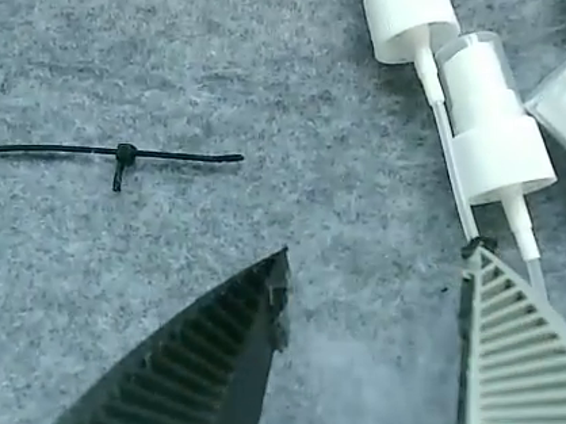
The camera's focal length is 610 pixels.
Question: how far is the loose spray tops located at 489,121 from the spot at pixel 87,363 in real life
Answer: Around 12.8 cm.

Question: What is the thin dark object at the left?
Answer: It is a thin black cord or tie with a knot-like lump on it.

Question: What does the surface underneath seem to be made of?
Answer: Grey felt-like fabric

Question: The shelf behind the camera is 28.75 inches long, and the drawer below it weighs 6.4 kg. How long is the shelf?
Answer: The shelf is 28.75 inches long.

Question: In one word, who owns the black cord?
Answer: Unknown

